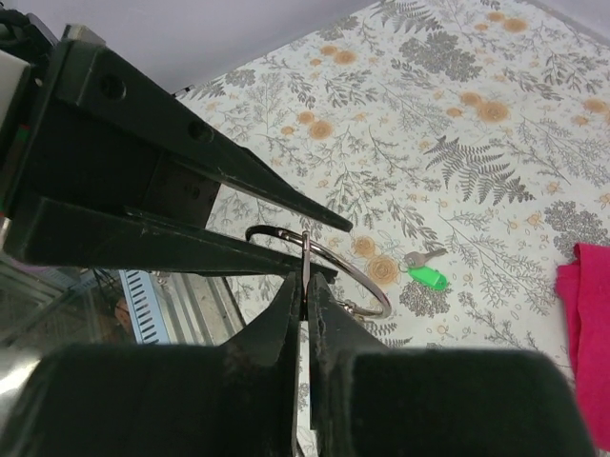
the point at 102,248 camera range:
127 mm
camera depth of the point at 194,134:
142 mm
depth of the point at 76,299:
528 mm
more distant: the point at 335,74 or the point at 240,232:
the point at 335,74
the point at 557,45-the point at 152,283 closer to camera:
the point at 152,283
